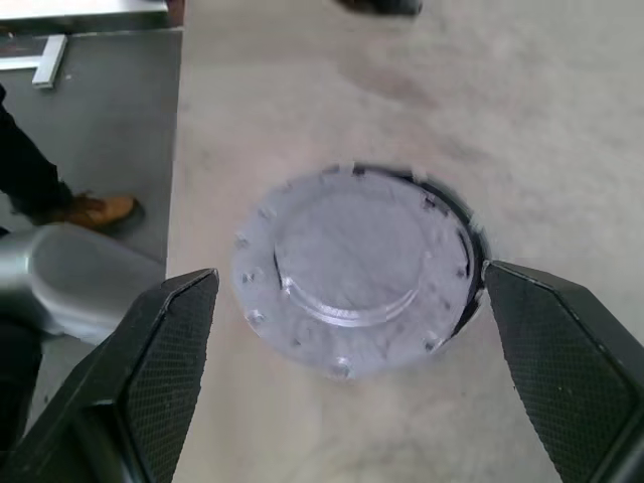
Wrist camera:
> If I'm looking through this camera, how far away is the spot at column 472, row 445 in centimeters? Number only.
16.4
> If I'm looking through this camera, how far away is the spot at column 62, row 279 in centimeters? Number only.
32.7
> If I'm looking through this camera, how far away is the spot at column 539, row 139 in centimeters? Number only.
25.7
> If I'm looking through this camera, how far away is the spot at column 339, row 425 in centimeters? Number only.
16.8
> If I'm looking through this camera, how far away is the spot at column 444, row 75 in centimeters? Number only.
29.0
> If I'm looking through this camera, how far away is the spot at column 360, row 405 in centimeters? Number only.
17.2
